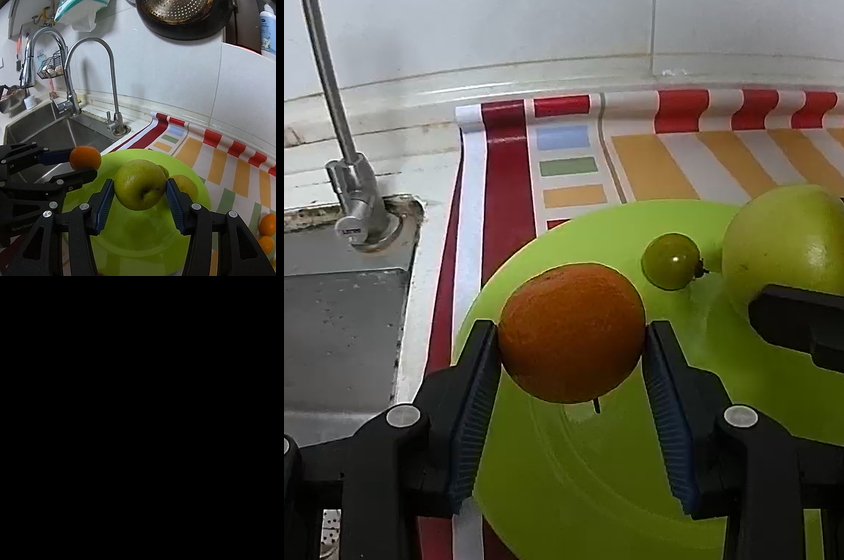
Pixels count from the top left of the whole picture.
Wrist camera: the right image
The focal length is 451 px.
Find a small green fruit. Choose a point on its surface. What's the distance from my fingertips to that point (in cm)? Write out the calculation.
Where the fingertips would meet: at (570, 335), depth: about 13.1 cm
Small green fruit: at (672, 261), depth: about 21.3 cm
Ahead = object depth - fingertip depth = 21.3 - 13.1 = 8.2 cm
Right of the fingertips: about 4.9 cm
Down from the fingertips: about -1.4 cm
Total distance = sqrt(ahead^2 + right^2 + down^2) = sqrt(8.2^2 + 4.9^2 + (-1.4)^2) = 9.7 cm
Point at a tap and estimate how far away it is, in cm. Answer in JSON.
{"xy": [326, 72], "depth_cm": 22.0}
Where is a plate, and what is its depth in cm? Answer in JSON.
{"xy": [613, 526], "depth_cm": 12.7}
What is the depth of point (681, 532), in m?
0.12
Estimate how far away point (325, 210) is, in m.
0.31
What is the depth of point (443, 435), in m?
0.07
